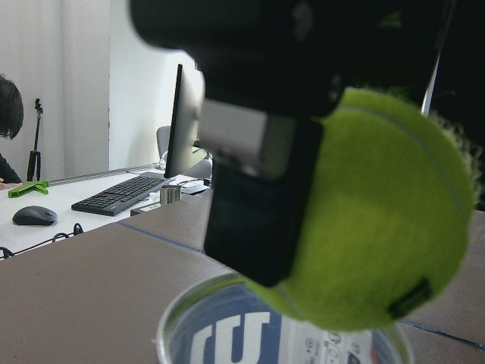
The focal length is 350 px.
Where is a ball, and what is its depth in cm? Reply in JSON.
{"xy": [383, 242], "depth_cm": 10.7}
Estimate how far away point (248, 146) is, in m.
0.10
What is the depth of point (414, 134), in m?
0.11
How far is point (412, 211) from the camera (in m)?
0.11
